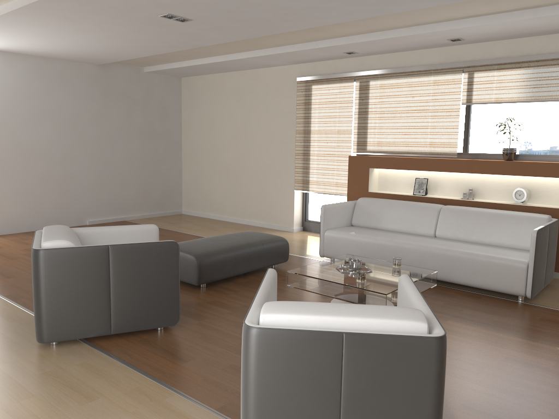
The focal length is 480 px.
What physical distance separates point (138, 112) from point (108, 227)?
489cm

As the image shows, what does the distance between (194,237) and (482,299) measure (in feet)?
13.2

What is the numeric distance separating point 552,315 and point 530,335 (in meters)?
0.59

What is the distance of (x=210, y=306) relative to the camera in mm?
3963

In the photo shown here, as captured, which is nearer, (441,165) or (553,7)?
(553,7)

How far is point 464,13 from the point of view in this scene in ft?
15.0

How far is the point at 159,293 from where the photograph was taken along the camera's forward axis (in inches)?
131

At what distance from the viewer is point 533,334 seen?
350 cm

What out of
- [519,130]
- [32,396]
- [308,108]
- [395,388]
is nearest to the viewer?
[395,388]

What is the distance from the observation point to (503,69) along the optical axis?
5.30 m

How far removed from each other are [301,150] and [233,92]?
1.72m

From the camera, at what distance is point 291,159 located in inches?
290

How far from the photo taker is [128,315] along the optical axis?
325cm

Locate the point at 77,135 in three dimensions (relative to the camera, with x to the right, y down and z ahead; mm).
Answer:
(-3119, -1141, 7467)

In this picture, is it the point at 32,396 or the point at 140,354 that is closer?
the point at 32,396

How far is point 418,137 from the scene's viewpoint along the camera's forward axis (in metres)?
5.99

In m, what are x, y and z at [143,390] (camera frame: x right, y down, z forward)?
(-0.73, 0.97, 2.60)

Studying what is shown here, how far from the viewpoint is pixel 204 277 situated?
4.36 metres

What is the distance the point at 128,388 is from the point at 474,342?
2.28m

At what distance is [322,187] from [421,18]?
9.31 ft

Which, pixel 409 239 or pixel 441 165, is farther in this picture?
pixel 441 165

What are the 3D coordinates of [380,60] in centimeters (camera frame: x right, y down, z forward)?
(131, -192, 626)

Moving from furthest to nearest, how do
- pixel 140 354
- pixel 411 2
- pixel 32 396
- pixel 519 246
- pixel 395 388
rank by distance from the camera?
pixel 519 246
pixel 411 2
pixel 140 354
pixel 32 396
pixel 395 388
